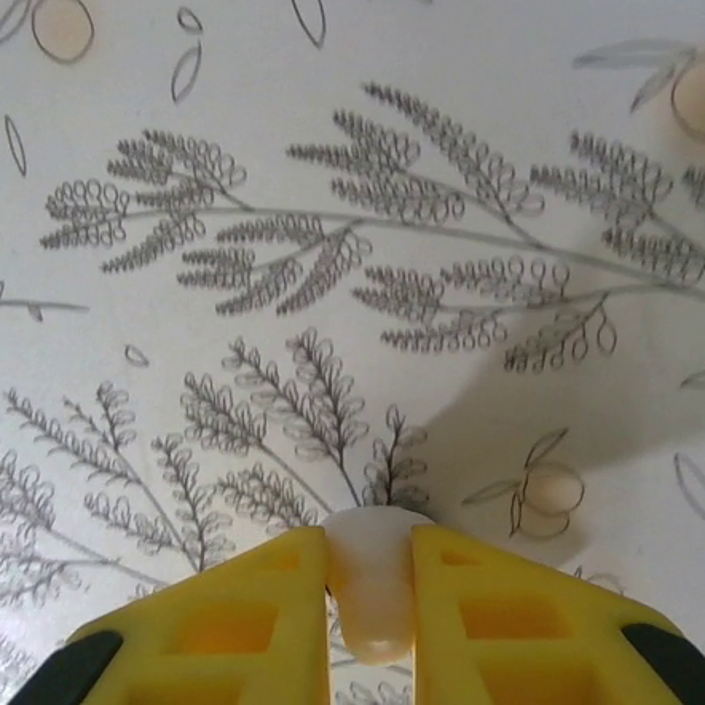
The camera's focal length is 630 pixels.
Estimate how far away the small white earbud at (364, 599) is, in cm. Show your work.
True span ≈ 2.1 cm
Edge pixels: (355, 655), (381, 508)
Span in pixels = √((381 - 355)² + (655 - 508)²) = 149 px
Depth = focal length × true span / span in pixels = 630 × 2.1 / 149 = 8.9 cm
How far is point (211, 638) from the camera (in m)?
0.072
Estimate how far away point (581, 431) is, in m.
0.094
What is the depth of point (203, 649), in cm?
7.2
